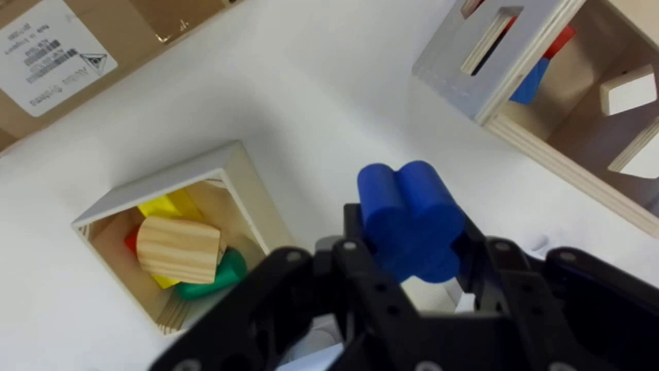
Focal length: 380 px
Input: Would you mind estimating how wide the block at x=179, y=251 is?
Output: Just about 0.07 meters.
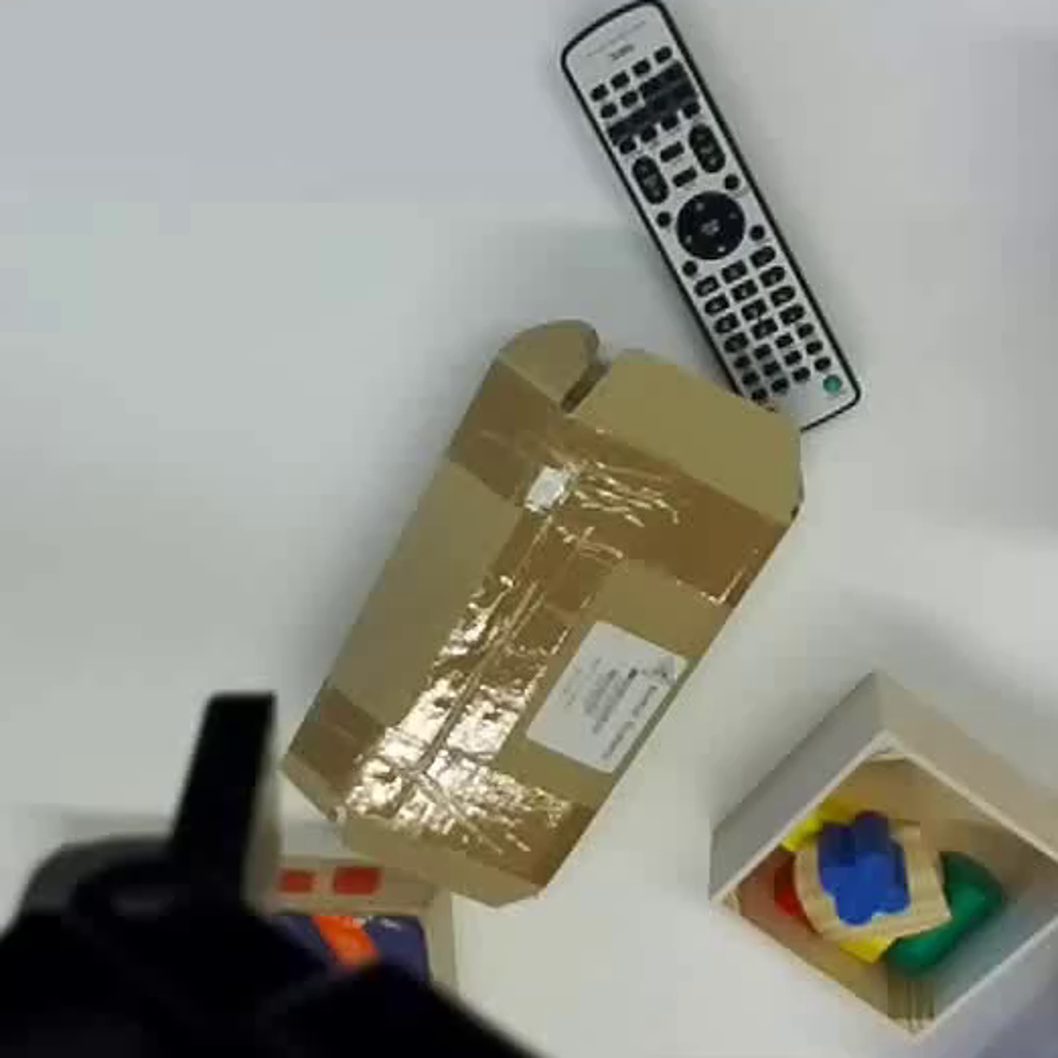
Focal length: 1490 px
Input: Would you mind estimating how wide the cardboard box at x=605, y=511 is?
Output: Just about 0.15 meters.
